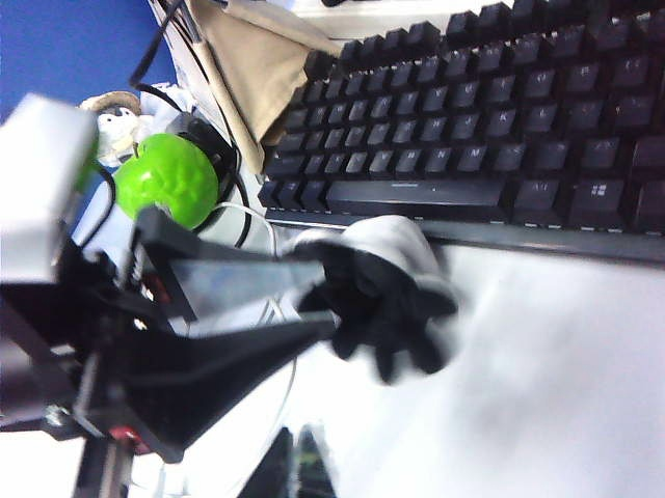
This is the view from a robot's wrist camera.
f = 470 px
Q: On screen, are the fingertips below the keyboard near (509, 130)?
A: yes
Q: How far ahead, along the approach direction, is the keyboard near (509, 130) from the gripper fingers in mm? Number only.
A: 160
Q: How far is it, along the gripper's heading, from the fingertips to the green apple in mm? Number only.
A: 276
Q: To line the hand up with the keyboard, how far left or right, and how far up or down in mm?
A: right: 87 / up: 12
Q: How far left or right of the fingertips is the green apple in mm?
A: left: 127
